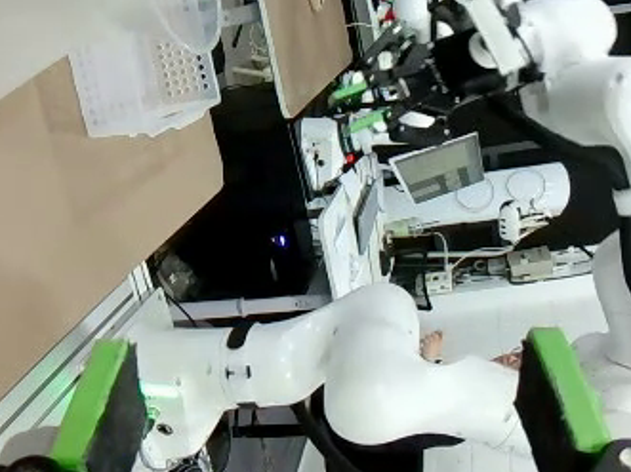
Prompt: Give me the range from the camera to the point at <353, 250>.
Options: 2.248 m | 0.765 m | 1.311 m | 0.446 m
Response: 2.248 m

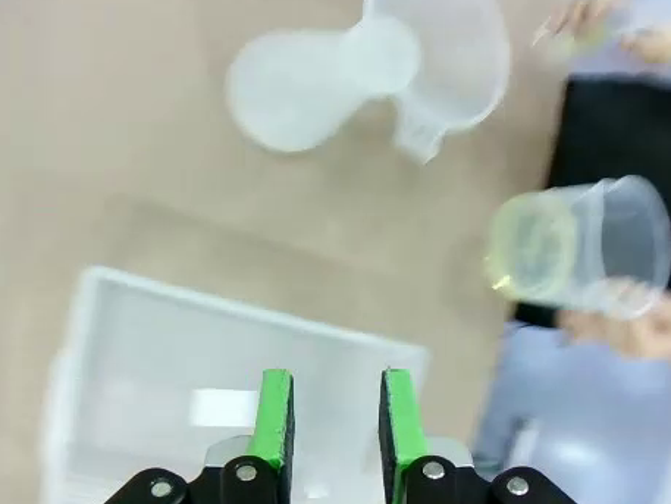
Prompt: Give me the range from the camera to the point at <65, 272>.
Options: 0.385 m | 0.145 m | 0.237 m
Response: 0.385 m

